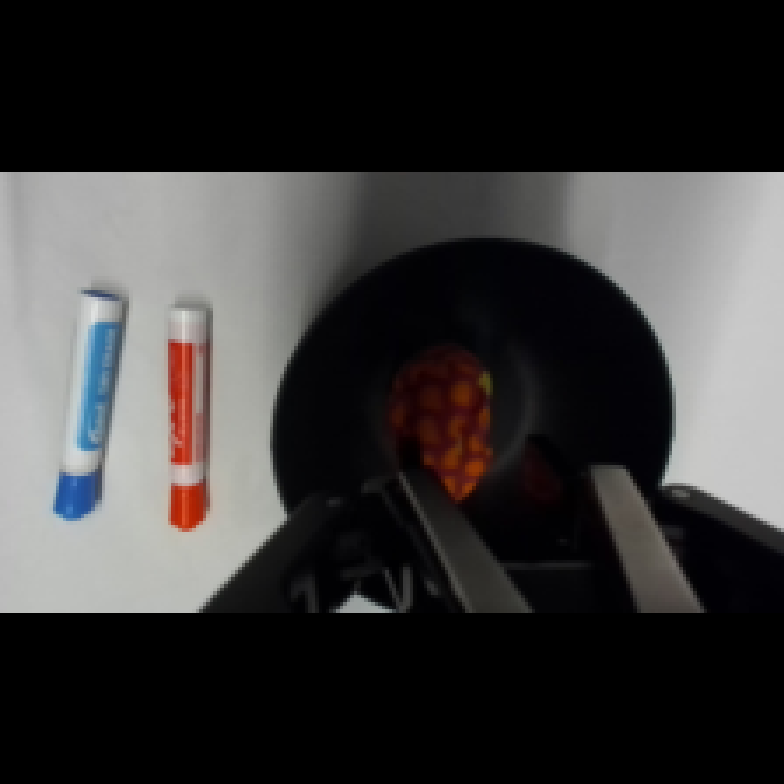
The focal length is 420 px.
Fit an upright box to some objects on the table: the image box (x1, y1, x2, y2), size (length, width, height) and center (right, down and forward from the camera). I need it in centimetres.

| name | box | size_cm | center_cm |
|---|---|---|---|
| blue dry erase marker | [52, 290, 126, 522] | [11.8, 1.9, 1.6] | [-15.2, 0.9, 21.6] |

